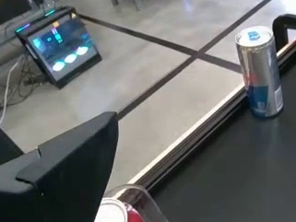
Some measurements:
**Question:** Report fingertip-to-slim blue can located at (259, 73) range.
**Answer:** approximately 32.4 centimetres

